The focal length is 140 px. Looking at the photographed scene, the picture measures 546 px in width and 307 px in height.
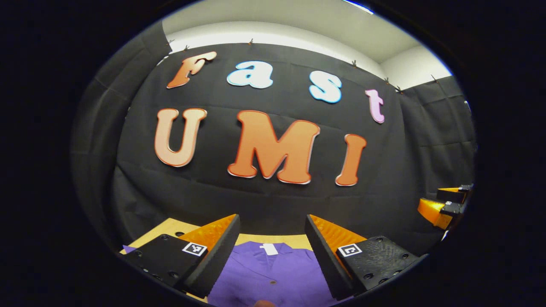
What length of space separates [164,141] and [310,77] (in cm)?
91.8

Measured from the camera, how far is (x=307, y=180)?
0.65 meters

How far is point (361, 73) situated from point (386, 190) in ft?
3.39

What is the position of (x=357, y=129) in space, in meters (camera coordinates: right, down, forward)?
(0.495, -0.178, 0.680)

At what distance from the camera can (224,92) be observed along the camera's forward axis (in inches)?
23.77

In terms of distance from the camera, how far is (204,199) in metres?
0.60

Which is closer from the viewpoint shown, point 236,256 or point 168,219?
point 236,256

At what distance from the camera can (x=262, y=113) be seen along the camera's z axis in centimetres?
61.6

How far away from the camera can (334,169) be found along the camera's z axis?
663mm

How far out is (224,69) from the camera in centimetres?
60.4

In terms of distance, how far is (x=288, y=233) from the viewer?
0.70 m

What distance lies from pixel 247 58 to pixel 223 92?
320mm

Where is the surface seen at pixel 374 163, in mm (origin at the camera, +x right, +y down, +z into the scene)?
(651, 51, 702)

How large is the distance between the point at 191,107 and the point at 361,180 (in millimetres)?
1073

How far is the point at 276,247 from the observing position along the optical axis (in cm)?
55.3

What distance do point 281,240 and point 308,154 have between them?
569 millimetres

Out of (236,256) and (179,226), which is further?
(179,226)

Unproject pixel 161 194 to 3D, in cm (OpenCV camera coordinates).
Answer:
(-65.5, 25.3, 56.5)

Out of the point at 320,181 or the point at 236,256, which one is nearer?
the point at 236,256

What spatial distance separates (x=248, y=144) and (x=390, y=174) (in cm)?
100.7

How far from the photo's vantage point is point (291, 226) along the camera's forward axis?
68.6 cm
